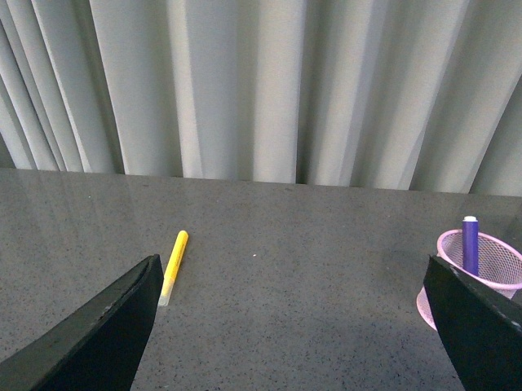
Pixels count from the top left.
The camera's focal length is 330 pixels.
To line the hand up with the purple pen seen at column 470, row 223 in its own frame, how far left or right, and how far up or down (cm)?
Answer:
Right by 23.2 centimetres, down by 14.0 centimetres.
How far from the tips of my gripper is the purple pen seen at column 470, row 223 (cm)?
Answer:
35.6 centimetres.
